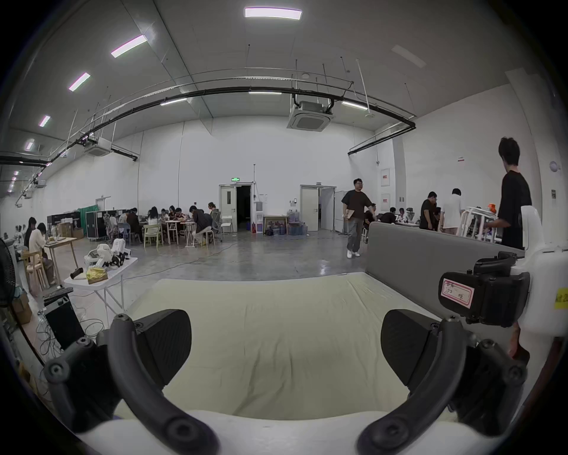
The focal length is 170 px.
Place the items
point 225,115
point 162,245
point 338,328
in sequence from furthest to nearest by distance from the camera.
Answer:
point 225,115
point 162,245
point 338,328

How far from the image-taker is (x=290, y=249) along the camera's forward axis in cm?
451.0

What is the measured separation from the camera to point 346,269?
293.2cm

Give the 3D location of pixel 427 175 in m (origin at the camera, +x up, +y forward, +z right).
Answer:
(2.168, 5.077, 5.946)

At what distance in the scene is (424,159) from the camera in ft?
16.83

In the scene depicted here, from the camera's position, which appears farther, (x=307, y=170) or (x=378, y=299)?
(x=307, y=170)

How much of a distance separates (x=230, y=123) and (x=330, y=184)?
5.29 meters

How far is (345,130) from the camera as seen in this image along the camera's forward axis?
22.766ft

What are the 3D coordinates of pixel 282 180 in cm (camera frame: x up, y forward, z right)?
(198.4, 691.7, -6.1)

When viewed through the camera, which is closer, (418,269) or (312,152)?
(418,269)

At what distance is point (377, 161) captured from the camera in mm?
7371

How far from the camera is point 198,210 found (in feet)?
14.46

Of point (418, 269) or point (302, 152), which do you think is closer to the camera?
point (418, 269)

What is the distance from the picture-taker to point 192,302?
0.98 m

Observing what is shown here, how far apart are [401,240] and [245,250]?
3.75m

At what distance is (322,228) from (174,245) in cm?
629.8

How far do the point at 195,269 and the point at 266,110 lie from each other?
659.6 cm

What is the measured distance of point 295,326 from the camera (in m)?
0.80

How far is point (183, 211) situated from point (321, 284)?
7.04 m

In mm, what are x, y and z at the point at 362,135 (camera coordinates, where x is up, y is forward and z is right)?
(4649, 7050, 3917)

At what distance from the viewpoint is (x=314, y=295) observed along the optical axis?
115.1cm

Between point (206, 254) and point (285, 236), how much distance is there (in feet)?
10.71

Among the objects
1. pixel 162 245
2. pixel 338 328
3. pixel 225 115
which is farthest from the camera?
pixel 225 115
